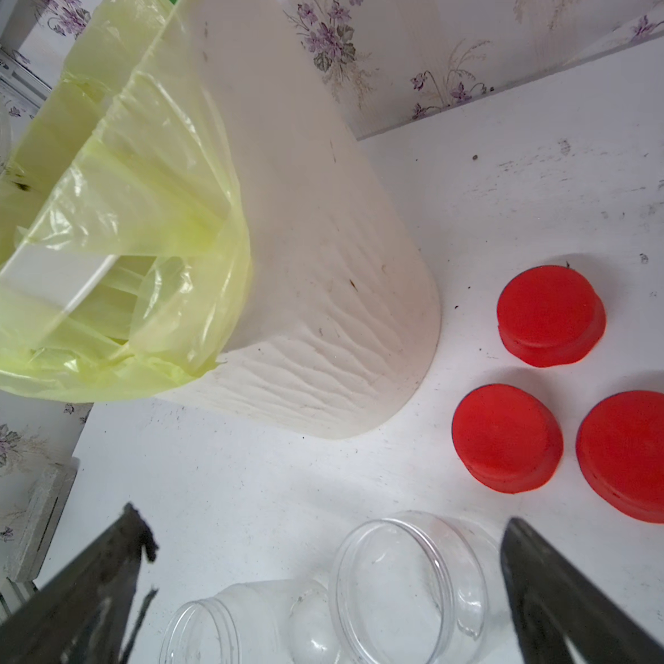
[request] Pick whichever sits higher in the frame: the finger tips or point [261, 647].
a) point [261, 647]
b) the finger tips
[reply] b
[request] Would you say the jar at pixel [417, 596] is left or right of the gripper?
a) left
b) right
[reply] b
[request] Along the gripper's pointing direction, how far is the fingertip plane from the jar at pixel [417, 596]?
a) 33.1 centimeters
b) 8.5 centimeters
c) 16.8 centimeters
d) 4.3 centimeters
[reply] d
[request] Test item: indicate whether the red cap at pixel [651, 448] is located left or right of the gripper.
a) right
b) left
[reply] a
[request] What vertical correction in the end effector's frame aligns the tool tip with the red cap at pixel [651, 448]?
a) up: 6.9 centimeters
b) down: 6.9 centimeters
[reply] b
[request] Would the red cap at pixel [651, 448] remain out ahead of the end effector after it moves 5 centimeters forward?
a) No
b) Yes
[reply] b
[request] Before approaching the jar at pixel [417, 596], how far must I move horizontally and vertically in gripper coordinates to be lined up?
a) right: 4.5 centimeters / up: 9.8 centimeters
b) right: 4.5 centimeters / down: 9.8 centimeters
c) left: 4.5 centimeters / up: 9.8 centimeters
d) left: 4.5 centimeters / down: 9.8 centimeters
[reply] b
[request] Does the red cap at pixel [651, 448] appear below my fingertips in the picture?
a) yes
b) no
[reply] b
